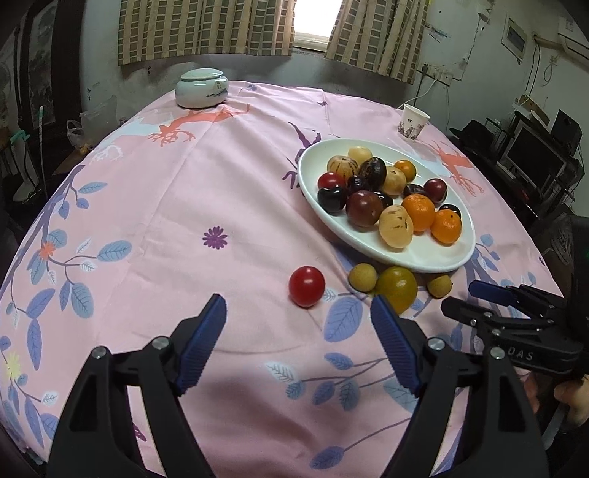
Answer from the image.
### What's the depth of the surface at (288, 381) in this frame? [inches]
5.7 in

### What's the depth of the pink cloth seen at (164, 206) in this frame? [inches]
9.3 in

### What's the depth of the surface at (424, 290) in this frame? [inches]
8.5 in

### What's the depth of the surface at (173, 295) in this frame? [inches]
6.9 in

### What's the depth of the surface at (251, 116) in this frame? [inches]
17.3 in

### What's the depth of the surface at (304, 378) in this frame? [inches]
5.8 in

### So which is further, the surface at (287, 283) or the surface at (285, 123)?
the surface at (285, 123)

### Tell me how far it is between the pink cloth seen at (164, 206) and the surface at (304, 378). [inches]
8.9 in

